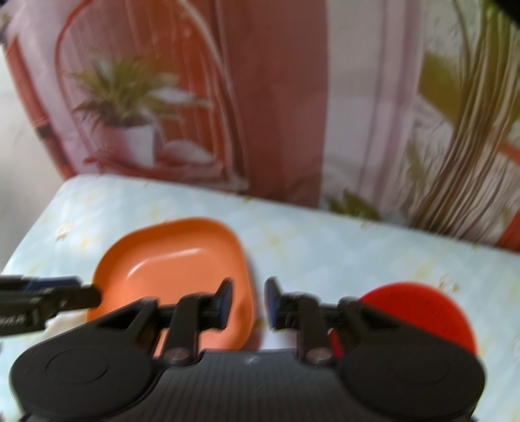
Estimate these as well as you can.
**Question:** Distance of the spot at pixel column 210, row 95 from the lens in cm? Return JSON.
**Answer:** {"answer_cm": 26.8}

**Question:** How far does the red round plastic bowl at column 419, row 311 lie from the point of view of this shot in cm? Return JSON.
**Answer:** {"answer_cm": 13.5}

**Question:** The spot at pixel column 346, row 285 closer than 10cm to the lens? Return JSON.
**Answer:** {"answer": false}

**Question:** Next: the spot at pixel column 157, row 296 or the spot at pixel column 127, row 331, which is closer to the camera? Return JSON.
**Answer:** {"answer": "spot at pixel column 127, row 331"}

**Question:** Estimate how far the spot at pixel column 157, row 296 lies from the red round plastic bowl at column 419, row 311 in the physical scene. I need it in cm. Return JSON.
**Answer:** {"answer_cm": 21.8}

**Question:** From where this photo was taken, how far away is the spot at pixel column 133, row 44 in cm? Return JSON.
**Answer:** {"answer_cm": 23.1}

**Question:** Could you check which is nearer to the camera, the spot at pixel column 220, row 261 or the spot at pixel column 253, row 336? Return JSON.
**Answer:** {"answer": "spot at pixel column 253, row 336"}

